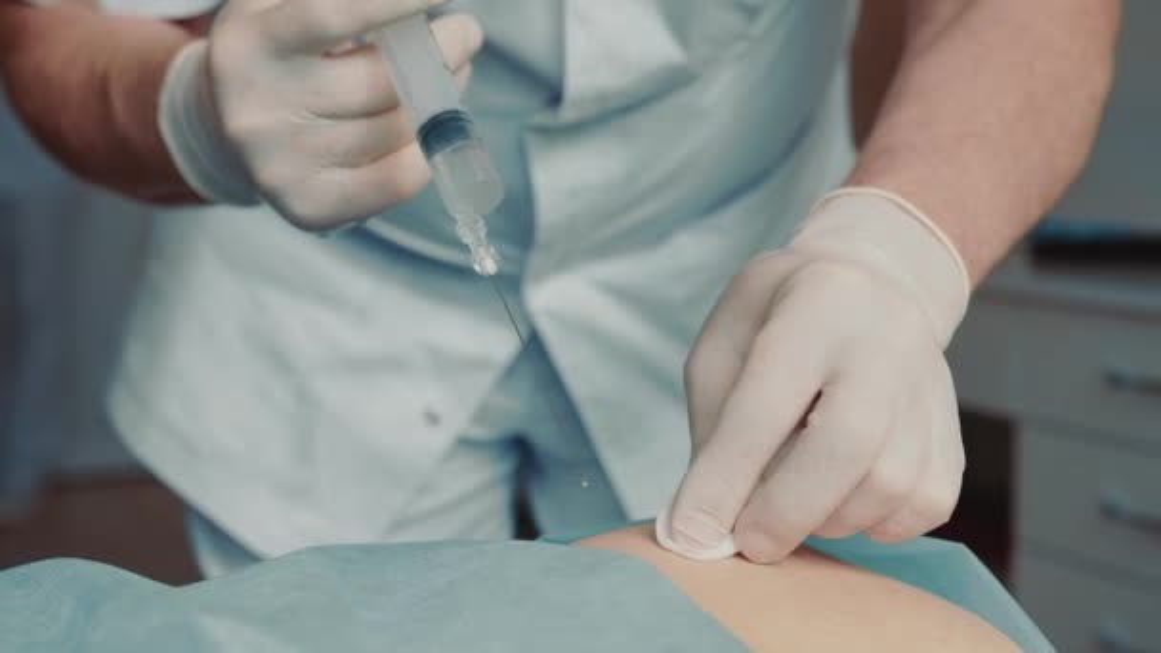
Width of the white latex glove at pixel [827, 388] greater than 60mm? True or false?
True.
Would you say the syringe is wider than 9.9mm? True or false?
True.
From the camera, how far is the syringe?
~925mm.
